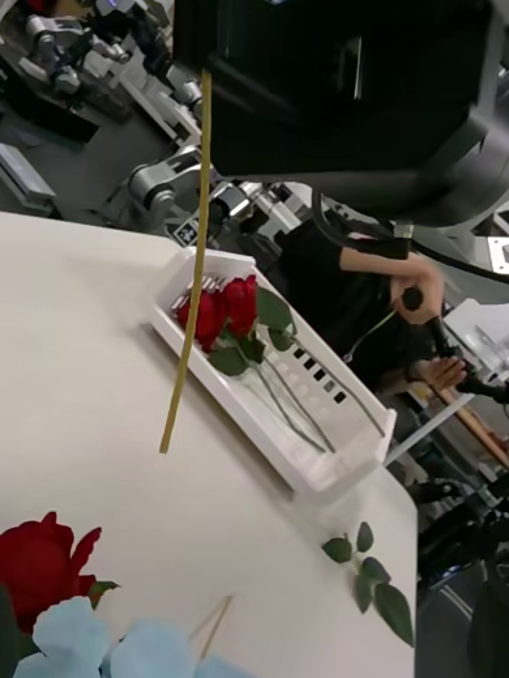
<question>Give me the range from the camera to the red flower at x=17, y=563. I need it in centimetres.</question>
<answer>25.7 centimetres</answer>
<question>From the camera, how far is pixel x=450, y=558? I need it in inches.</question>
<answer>38.1 inches</answer>
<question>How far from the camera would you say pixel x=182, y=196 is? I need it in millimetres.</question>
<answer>2225 millimetres</answer>
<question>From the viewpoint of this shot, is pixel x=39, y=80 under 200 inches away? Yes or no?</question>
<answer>Yes</answer>
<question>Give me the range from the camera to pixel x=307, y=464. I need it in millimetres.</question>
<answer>728 millimetres</answer>
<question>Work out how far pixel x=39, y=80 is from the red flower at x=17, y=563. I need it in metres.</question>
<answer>4.168 metres</answer>
